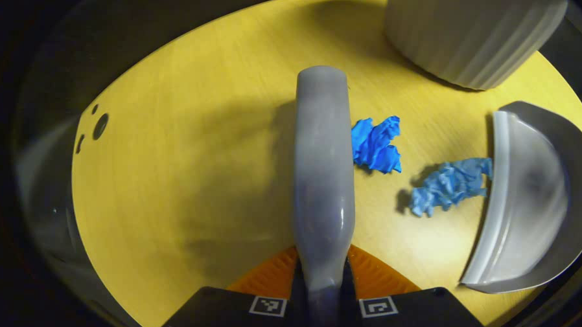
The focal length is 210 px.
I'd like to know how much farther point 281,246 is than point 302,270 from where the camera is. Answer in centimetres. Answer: 6.2
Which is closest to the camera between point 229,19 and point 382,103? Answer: point 382,103
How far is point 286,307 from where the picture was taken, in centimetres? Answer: 6.8
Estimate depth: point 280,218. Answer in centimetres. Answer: 17.6
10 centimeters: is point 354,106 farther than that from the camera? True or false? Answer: True
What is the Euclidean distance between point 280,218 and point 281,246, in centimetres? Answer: 2.8
